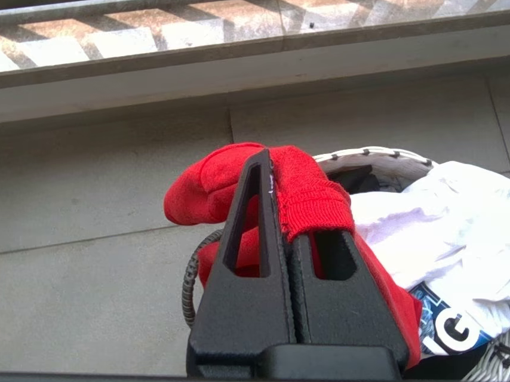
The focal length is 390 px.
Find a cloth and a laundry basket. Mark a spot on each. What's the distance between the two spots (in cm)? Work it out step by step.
Cloth: pixel (448, 231), depth ≈ 48.7 cm
Laundry basket: pixel (400, 166), depth ≈ 52.0 cm
Gap across the image ≈ 9.5 cm
Depth gap = 52.0 - 48.7 = 3.3 cm
Total distance = sqrt(gap across the image^2 + depth gap^2) = sqrt(9.5^2 + 3.3^2) = 10.1 cm
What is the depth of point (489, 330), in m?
0.450
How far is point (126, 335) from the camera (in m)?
0.735
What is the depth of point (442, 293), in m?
0.473
